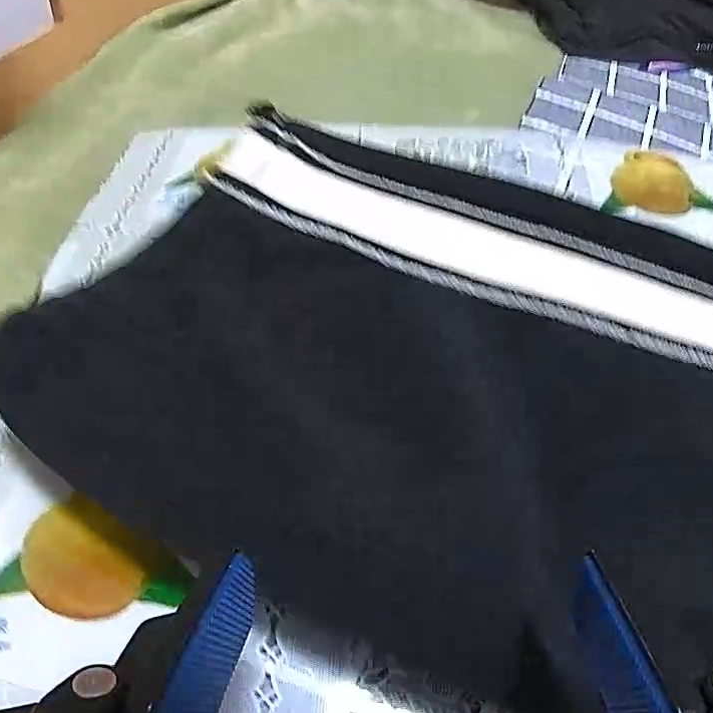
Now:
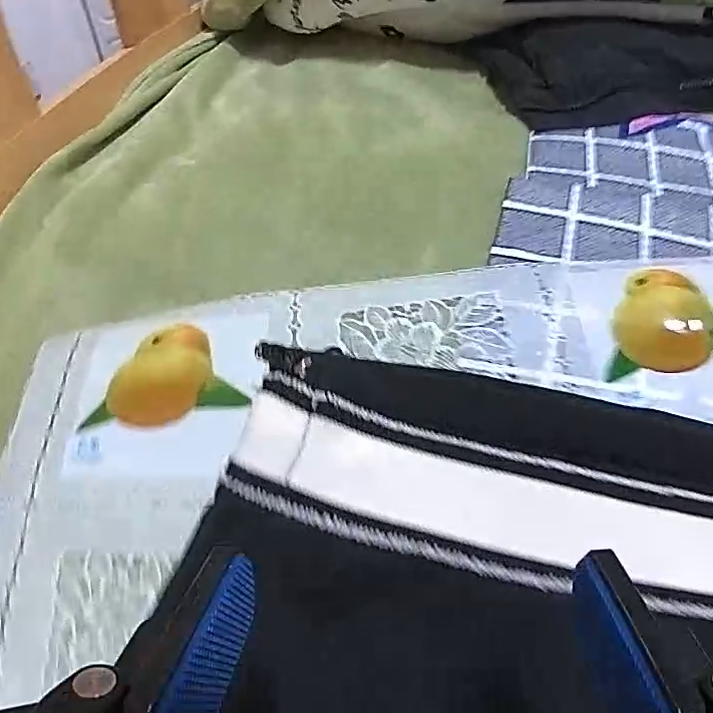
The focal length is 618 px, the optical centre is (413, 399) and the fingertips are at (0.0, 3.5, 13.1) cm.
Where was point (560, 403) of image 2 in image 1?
[554, 201]
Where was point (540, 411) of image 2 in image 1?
[536, 200]
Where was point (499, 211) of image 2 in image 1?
[531, 97]
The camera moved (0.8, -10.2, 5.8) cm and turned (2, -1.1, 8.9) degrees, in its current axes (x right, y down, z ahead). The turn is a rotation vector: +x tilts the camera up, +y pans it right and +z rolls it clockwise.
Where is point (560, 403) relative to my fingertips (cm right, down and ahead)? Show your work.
In image 1: (554, 201)
Lens distortion: too large to triangulate
Depth ~ 23.4 cm
Right of the camera = (x - centre x) * depth / focal length = (560 - 413) * 23.4 / 618 = 5.6 cm
Down from the camera = (y - centre y) * depth / focal length = (403 - 399) * 23.4 / 618 = 0.2 cm
Offset = (right, down, depth) - fingertips = (5.6, 0.2, 23.4) - (0.0, 3.5, 13.1) = (5.6, -3.3, 10.3) cm
Between the fingers? no
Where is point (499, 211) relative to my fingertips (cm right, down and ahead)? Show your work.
In image 1: (531, 97)
Lens distortion: too large to triangulate
Depth ~ 34.1 cm
Right of the camera ~ 5.0 cm
Down from the camera ~ -10.8 cm
Offset = (right, down, depth) - fingertips = (5.0, -10.8, 34.1) - (0.0, 3.5, 13.1) = (5.0, -14.3, 21.0) cm
Between the fingers? no
